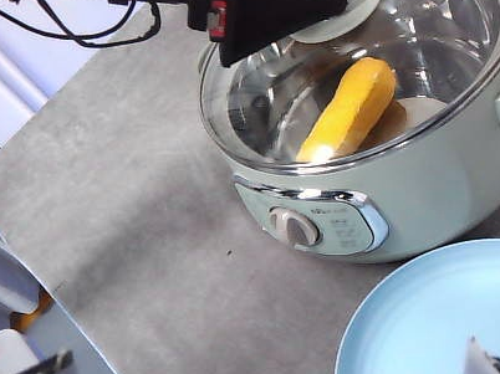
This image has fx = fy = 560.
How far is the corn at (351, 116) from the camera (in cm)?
44.3
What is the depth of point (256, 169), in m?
0.38
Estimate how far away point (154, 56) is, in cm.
77.7
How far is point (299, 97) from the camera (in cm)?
49.6
